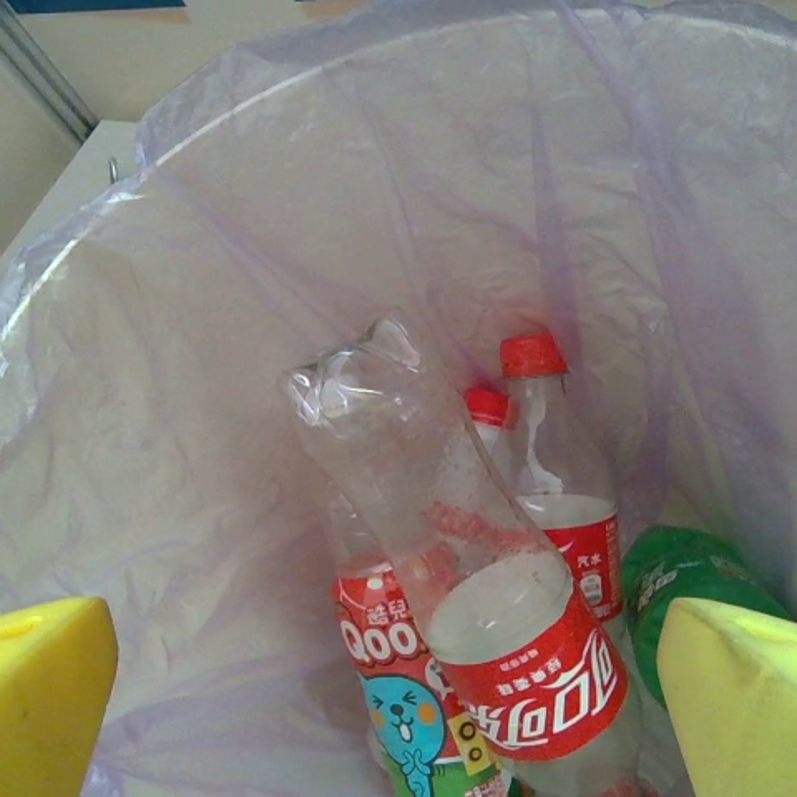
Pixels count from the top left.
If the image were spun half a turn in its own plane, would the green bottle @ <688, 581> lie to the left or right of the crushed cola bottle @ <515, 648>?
left

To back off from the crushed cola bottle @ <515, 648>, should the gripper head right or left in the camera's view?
left

